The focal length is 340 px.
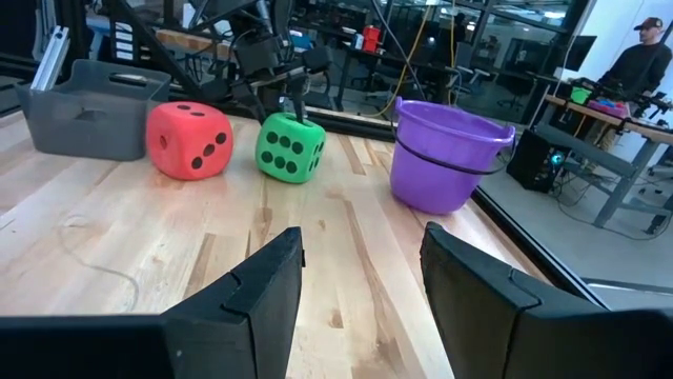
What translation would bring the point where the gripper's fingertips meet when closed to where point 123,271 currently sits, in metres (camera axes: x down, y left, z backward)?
(0.054, 0.189, -0.179)

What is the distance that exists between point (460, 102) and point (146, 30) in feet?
15.495

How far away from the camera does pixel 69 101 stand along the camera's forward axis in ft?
1.296

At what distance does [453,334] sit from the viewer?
0.083 meters

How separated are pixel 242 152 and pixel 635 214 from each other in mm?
4052

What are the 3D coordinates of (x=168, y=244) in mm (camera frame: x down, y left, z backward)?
(56, 158, -328)

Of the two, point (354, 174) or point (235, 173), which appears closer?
point (235, 173)

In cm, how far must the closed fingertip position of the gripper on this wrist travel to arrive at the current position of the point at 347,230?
31.2

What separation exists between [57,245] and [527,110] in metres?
5.260

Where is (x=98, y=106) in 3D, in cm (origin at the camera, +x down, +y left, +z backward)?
(-9.5, 28.0, -40.4)

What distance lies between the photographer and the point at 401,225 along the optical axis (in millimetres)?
455

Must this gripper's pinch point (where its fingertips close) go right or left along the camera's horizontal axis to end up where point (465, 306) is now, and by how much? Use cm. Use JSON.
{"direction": "right", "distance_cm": 1.9}

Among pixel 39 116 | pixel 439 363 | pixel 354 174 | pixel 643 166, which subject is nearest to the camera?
pixel 439 363

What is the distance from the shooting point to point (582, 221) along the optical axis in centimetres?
280.3

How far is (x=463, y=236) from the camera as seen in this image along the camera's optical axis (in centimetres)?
46.3

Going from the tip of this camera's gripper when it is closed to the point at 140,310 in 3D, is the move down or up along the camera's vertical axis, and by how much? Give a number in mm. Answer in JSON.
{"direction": "down", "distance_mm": 76}

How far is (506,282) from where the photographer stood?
0.068 metres

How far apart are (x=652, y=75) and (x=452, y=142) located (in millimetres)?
4008

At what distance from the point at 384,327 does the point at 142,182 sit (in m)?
0.325

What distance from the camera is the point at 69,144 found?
0.421m

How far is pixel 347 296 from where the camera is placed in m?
0.319

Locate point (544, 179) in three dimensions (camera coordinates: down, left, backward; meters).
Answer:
(-0.062, -1.944, -3.121)

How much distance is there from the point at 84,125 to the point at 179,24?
1456 millimetres

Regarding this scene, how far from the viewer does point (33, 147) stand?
0.428 m

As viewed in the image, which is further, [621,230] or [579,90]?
[579,90]

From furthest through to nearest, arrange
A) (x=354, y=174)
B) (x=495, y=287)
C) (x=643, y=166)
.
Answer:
(x=643, y=166)
(x=354, y=174)
(x=495, y=287)

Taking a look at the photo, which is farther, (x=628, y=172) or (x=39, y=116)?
(x=628, y=172)
